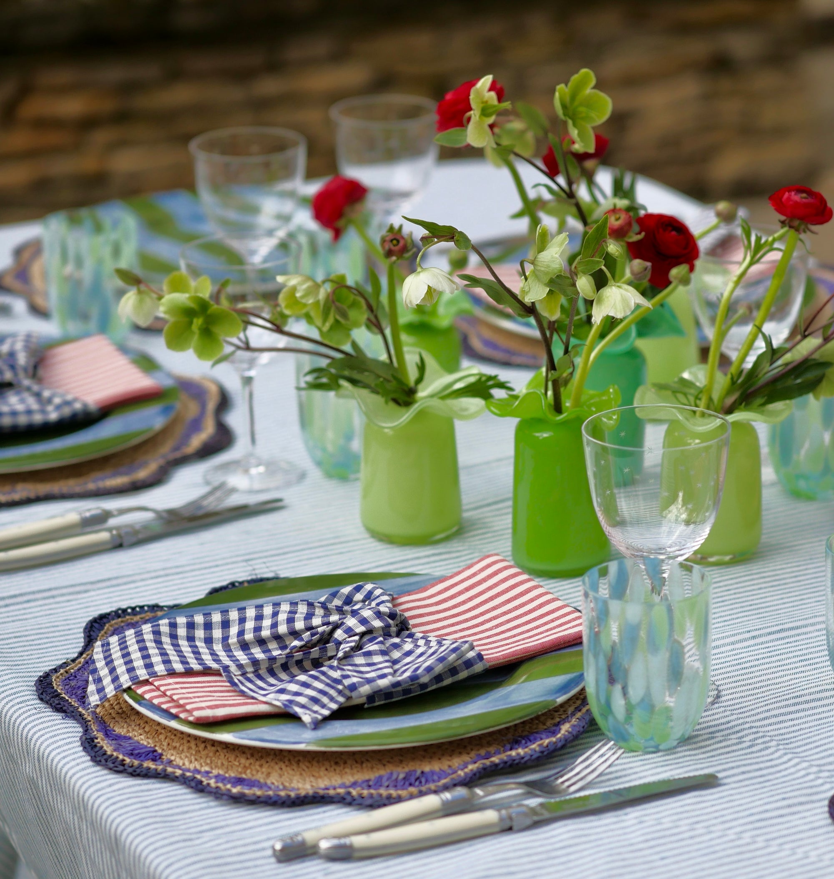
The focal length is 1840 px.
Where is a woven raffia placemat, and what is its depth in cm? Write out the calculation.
Location: (285, 767)
Opposite edges: (39, 697), (576, 737)
Size in pixels = √((576 - 39)² + (737 - 697)²) = 538 px
Actual size ≈ 31.2 cm
Depth = focal length × actual size / size in pixels = 1840 × 31.2 / 538 = 106.7 cm
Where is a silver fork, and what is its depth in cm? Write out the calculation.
Location: (457, 801)
Opposite edges: (272, 848), (620, 753)
Size in pixels = √((620 - 272)² + (848 - 753)²) = 361 px
Actual size ≈ 19.9 cm
Depth = focal length × actual size / size in pixels = 1840 × 19.9 / 361 = 101.4 cm
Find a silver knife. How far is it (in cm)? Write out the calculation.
Location: (494, 819)
Opposite edges: (318, 851), (715, 777)
Size in pixels = √((715 - 318)² + (851 - 777)²) = 404 px
Actual size ≈ 22.1 cm
Depth = focal length × actual size / size in pixels = 1840 × 22.1 / 404 = 100.7 cm
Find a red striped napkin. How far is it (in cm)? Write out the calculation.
Location: (429, 611)
Opposite edges: (148, 699), (555, 597)
Size in pixels = √((555 - 148)² + (699 - 597)²) = 420 px
Actual size ≈ 26.7 cm
Depth = focal length × actual size / size in pixels = 1840 × 26.7 / 420 = 117.0 cm
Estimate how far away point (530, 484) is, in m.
1.27
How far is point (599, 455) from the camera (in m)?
1.14
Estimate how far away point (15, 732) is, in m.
1.12
